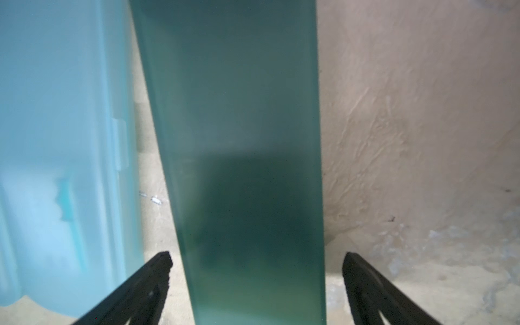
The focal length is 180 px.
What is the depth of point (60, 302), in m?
0.12
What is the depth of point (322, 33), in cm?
8.7
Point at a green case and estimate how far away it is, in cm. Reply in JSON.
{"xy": [230, 60], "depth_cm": 9.1}
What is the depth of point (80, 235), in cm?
10.7
